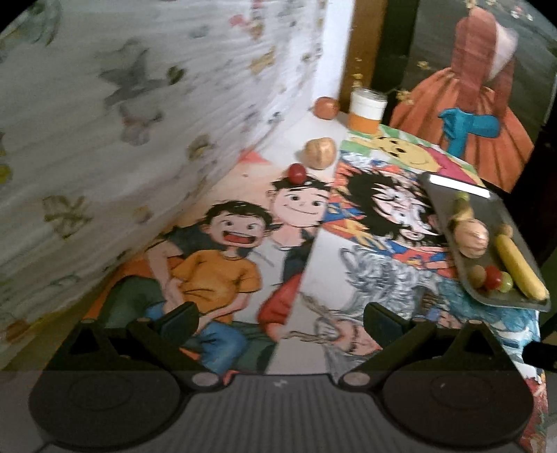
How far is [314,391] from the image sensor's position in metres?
0.052

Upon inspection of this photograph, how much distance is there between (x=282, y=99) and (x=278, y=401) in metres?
0.416

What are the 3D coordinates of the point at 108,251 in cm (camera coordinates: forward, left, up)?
(15.8, 12.6, -0.8)

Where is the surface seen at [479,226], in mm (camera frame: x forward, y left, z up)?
(259, -255, 18)

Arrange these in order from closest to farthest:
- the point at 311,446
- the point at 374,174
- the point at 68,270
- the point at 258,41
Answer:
the point at 311,446, the point at 68,270, the point at 258,41, the point at 374,174

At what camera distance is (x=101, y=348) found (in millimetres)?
61

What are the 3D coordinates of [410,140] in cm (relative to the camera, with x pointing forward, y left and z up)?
(57.9, -34.0, 26.2)

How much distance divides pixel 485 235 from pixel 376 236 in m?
0.156

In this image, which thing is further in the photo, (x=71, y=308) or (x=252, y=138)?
(x=252, y=138)

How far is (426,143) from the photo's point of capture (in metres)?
0.591

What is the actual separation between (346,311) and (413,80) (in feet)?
2.772

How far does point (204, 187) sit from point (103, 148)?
141 mm

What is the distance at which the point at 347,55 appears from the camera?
53.1cm

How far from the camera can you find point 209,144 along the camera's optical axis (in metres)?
0.228

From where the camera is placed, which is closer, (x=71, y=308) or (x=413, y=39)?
(x=71, y=308)

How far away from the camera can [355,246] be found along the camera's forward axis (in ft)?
0.885

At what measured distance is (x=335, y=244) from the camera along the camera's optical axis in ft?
0.871

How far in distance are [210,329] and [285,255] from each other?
0.106 metres

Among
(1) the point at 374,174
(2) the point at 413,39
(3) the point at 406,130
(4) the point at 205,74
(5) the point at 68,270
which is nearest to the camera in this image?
(5) the point at 68,270

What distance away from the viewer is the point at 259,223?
0.286m

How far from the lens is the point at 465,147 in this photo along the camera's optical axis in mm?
725

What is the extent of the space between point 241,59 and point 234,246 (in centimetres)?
19.2

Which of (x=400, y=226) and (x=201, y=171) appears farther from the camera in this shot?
(x=400, y=226)
